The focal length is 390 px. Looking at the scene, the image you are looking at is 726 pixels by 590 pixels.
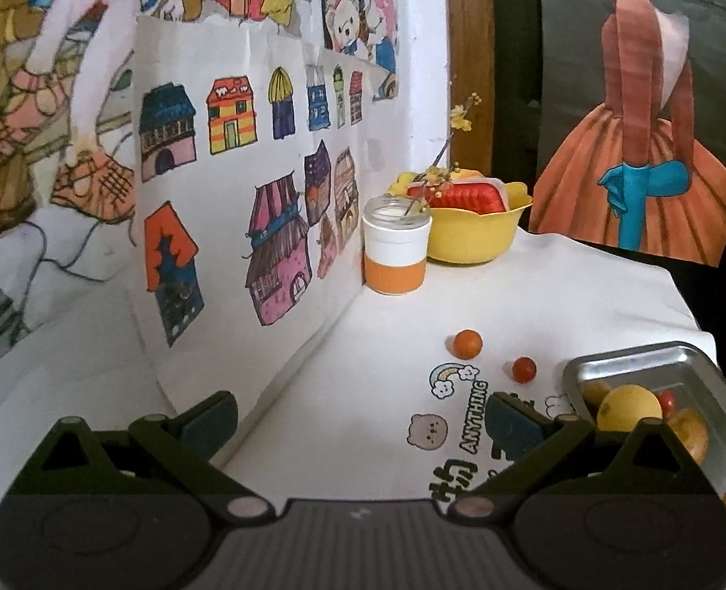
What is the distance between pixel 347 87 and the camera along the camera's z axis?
1.226ft

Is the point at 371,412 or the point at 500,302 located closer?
the point at 371,412

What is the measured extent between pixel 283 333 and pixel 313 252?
0.077 m

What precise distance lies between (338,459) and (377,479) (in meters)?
0.035

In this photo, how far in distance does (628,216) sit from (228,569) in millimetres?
1013

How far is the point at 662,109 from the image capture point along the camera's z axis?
61.0 cm

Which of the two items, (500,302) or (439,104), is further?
(439,104)

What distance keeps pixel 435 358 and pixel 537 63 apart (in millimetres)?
712

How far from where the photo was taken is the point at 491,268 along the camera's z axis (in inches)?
21.58

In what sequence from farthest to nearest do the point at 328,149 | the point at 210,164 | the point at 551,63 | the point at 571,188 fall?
the point at 571,188
the point at 551,63
the point at 328,149
the point at 210,164

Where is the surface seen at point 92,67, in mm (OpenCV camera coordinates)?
(-123, -105, 121)

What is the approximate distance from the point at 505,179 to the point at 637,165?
33.8 cm

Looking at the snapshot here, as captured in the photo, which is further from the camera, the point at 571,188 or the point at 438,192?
the point at 571,188

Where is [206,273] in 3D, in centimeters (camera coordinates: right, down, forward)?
(-9.9, -1.4, 23.1)

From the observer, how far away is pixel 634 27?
53.9 cm

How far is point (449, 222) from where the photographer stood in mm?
485

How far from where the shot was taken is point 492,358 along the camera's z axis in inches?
15.01

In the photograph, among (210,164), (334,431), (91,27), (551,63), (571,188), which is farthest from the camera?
(571,188)

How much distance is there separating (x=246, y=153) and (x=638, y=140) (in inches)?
34.60

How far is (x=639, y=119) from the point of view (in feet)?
2.126

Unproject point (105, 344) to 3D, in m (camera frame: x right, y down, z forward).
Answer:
(-0.132, 0.025, 0.166)

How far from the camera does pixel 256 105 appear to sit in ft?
0.755

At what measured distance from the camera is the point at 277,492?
0.824ft
